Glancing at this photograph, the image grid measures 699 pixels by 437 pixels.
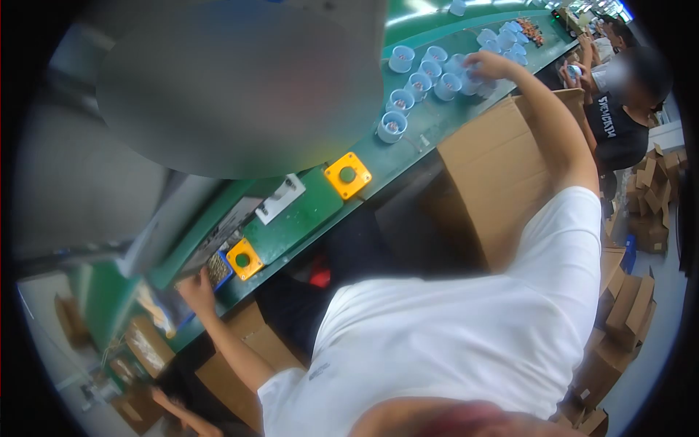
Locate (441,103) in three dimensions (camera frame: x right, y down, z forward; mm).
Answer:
(210, -284, 458)

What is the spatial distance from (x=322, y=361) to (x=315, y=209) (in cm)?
26.1

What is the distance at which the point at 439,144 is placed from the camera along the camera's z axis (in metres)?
0.448

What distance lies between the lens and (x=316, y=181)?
0.393 metres

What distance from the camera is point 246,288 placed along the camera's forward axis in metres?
0.464

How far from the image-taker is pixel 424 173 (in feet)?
4.062

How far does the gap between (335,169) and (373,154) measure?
102 millimetres

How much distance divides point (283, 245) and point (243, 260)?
0.316ft

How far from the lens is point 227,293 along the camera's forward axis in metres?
0.463

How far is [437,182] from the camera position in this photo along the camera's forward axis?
117.3 cm

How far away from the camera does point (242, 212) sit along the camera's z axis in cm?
13.5

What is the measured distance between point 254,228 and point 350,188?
0.195 metres

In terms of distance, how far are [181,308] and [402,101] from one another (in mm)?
760

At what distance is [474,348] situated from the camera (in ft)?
0.598

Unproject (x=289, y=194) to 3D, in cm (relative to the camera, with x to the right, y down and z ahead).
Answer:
(-11.4, -4.6, 38.3)

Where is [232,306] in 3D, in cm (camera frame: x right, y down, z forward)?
(-30.6, 21.3, 46.9)

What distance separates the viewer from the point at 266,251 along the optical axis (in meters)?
0.398
